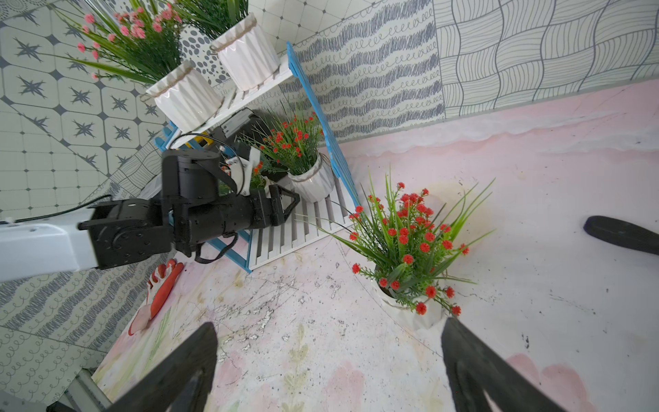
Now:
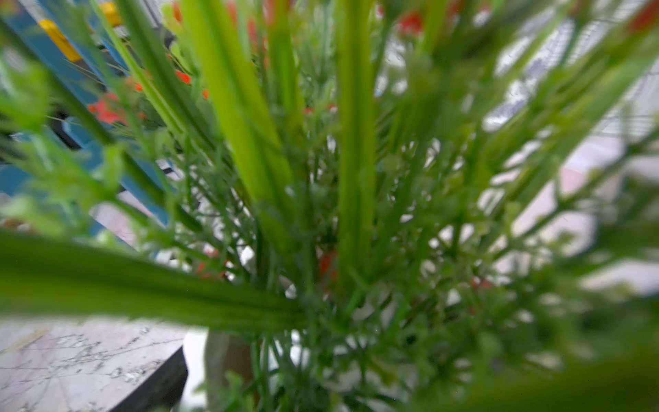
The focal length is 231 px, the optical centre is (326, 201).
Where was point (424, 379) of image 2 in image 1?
moved
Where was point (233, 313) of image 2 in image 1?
moved
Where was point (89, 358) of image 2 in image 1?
[233, 312]
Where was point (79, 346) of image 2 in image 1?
[225, 309]
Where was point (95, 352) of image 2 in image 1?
[234, 309]
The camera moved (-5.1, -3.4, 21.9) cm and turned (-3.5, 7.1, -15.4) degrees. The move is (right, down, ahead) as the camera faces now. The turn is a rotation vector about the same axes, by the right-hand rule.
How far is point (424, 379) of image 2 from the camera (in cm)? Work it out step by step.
Same point in image 1: it moved, so can't triangulate
Depth ~ 5.2 cm
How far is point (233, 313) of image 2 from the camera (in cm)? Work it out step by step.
Same point in image 1: it moved, so can't triangulate
Depth ~ 4.1 cm
